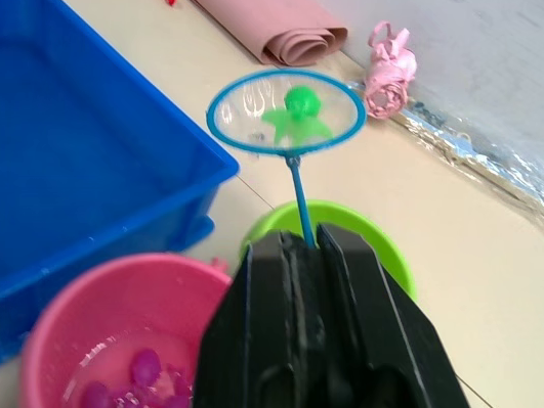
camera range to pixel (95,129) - 362 millimeters
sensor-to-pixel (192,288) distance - 219 millimeters
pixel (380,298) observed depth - 65 millimeters
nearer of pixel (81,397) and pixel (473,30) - pixel (81,397)
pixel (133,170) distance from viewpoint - 345 millimeters
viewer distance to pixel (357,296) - 64 millimeters
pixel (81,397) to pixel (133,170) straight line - 186 millimeters
